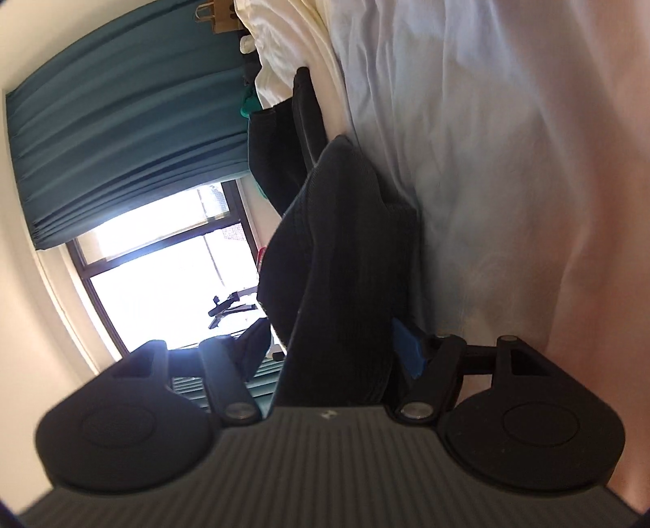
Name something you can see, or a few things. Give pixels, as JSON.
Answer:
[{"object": "pale bedsheet", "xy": [467, 163]}, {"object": "bright window", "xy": [163, 265]}]

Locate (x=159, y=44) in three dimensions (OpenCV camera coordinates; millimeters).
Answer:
(-965, -1171, 1191)

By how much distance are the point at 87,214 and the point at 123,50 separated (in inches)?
39.21

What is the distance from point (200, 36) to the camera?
1.249 metres

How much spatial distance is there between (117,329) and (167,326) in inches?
17.87

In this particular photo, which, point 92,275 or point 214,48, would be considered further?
point 92,275

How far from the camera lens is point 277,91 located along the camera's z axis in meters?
0.403

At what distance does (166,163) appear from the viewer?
4.645 feet

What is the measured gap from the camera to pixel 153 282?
183.8 cm

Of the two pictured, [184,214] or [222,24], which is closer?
[222,24]

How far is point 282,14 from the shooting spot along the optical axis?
0.248 m

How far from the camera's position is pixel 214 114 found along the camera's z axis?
1.416 m

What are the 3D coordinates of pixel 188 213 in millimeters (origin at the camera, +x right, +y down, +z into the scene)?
(-898, -242, 1740)

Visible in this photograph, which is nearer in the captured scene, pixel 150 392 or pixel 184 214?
pixel 150 392

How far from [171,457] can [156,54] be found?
6.212ft

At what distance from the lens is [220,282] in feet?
6.506

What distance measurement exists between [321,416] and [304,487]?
0.019m

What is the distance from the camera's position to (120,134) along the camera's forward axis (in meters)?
1.291
